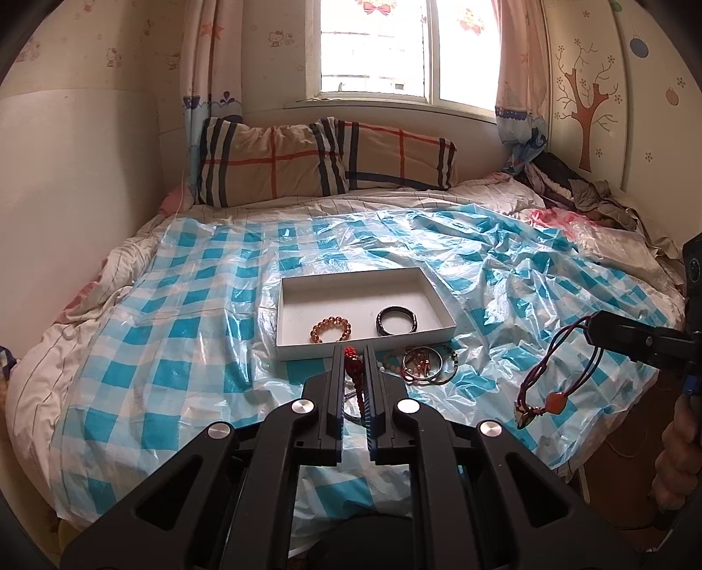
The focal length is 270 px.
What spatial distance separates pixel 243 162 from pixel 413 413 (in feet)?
3.66

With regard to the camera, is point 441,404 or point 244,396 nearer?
point 441,404

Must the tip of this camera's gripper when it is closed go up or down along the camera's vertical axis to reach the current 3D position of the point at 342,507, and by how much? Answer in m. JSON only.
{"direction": "down", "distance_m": 0.190}

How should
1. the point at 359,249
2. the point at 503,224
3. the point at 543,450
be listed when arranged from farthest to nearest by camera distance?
the point at 503,224 → the point at 359,249 → the point at 543,450

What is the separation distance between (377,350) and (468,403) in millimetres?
166

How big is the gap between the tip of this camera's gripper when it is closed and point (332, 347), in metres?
0.27

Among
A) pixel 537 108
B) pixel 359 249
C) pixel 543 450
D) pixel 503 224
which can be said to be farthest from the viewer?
pixel 537 108

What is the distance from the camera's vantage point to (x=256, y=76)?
93.6cm

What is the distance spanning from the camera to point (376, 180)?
112.1 centimetres

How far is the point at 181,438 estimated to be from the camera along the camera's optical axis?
24.6cm

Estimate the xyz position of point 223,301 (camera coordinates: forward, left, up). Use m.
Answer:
(0.496, 0.249, -0.032)

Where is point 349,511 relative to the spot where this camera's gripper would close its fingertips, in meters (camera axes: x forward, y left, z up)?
(0.073, 0.000, -0.196)

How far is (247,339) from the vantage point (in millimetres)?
437

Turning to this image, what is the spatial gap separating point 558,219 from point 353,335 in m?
1.16

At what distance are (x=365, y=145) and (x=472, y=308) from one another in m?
0.91

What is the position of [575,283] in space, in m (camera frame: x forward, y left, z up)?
(0.519, -0.586, 0.006)

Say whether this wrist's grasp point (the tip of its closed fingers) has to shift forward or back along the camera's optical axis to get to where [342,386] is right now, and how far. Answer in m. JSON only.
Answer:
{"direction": "back", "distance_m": 0.038}

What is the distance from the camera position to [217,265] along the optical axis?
64.0 cm

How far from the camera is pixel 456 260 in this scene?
63.0 centimetres

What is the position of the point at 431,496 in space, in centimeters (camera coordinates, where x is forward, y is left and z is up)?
(4.5, -1.8, -4.7)

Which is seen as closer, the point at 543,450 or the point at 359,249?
the point at 543,450

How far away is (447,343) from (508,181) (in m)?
1.23

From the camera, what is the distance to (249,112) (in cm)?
101.9

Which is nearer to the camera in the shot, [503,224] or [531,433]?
[531,433]

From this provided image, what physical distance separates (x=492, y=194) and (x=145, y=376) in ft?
4.55

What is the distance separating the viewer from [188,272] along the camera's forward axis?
2.008ft

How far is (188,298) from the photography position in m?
0.51
